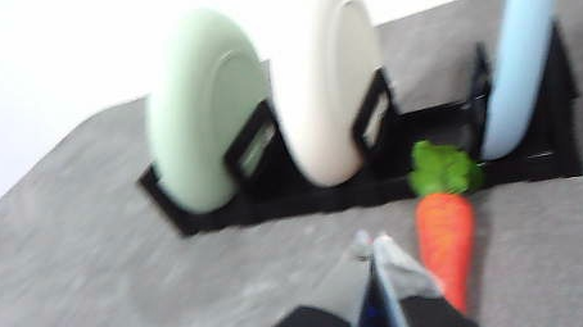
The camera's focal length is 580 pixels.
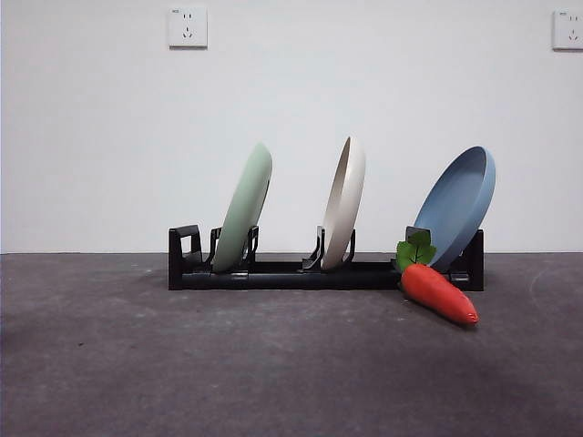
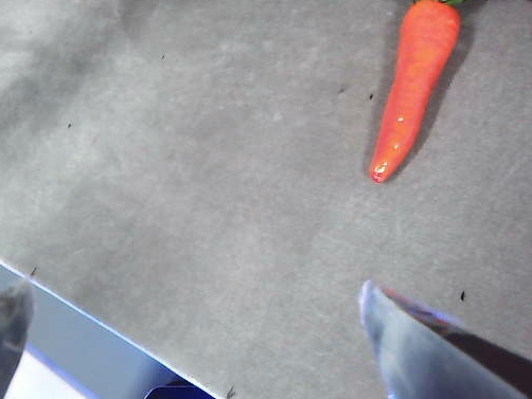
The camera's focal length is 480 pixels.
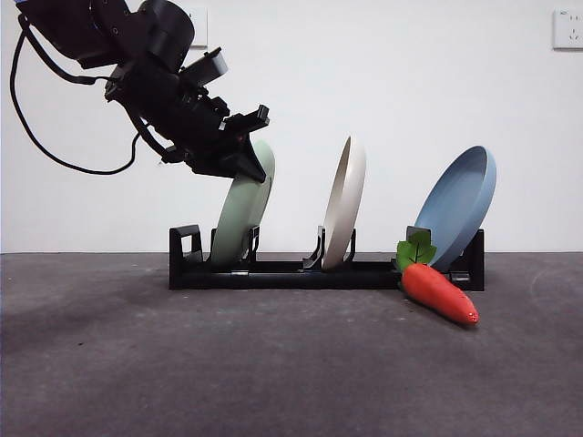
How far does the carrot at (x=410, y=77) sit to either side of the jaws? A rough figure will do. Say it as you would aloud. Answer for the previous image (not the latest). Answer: Fifteen centimetres right.
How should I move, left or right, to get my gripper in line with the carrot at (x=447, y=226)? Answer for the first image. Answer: Right.
